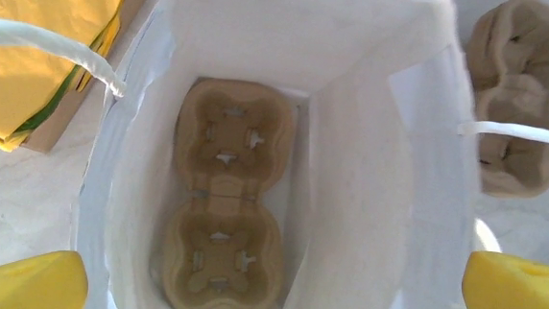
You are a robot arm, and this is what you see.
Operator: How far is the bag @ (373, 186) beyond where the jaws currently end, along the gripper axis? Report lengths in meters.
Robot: 0.129
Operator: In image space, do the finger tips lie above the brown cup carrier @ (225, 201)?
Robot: no
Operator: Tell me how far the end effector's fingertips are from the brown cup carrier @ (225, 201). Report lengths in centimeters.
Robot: 27.0
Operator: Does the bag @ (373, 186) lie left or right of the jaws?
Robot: right
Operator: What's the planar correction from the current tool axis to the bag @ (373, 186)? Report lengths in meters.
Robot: 0.064 right; 0.064 down
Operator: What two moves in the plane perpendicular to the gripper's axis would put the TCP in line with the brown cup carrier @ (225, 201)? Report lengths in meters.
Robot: 0.045 left; 0.145 down
